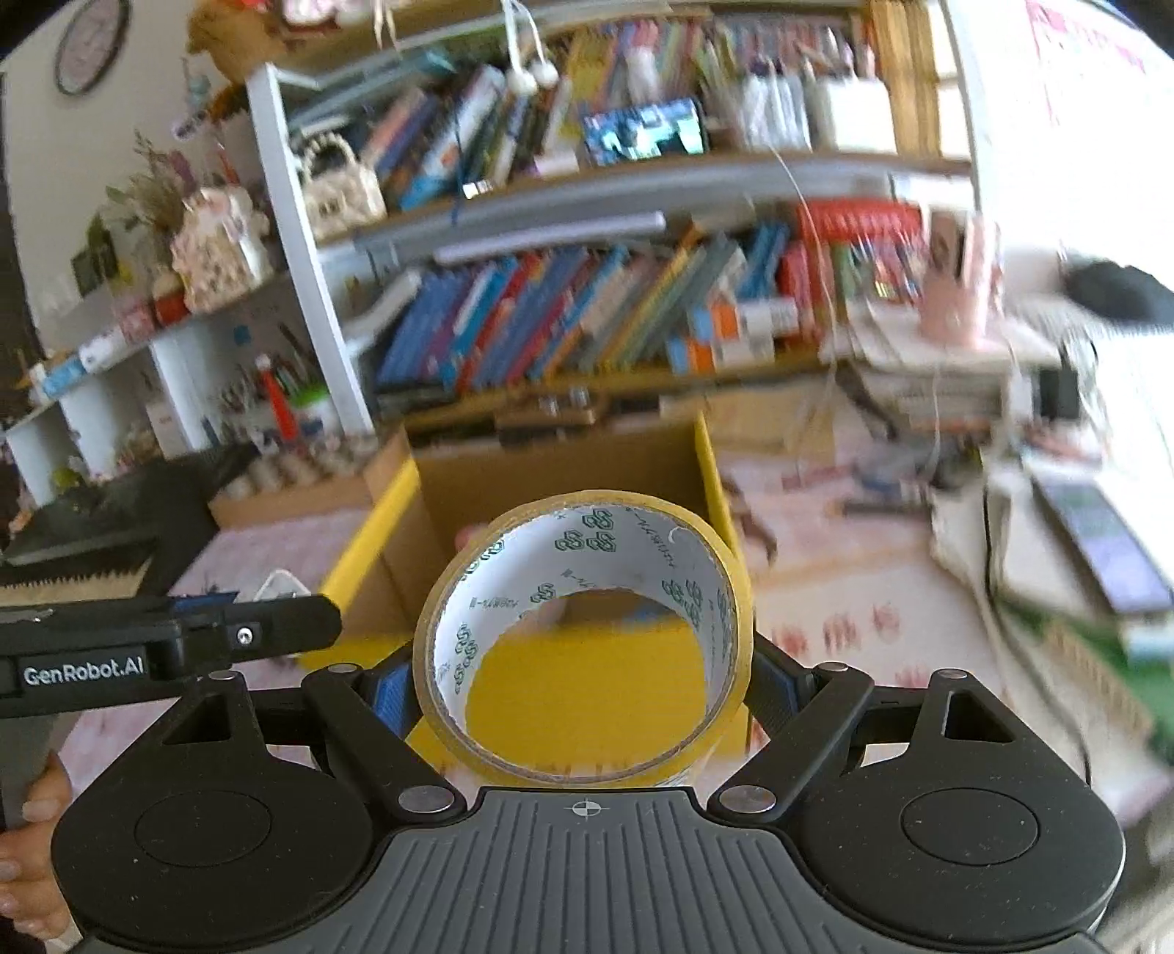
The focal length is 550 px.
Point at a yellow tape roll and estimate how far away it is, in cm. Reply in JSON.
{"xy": [552, 548], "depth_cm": 14.1}
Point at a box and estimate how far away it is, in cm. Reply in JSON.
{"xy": [365, 488], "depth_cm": 61.8}
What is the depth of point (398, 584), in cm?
37.9
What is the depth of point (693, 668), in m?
0.238
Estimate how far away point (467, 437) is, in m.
0.761
